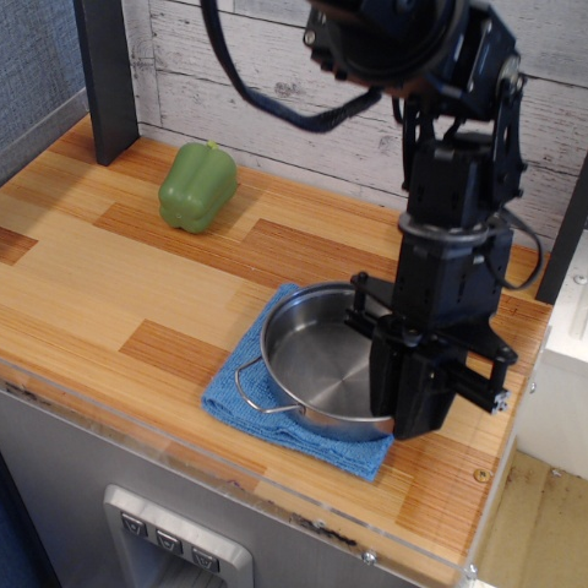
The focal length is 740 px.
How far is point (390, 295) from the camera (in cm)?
37.1
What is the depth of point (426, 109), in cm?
30.7
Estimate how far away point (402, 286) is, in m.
0.352
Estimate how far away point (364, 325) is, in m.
0.392
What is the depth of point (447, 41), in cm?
23.7
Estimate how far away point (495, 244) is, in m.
0.343
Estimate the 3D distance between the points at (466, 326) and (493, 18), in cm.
13.6
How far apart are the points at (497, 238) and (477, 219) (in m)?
0.017
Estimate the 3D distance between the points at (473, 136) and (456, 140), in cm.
1.5
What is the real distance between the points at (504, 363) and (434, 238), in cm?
6.1
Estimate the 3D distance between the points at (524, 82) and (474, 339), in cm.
11.1
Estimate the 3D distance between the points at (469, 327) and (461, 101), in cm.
11.3
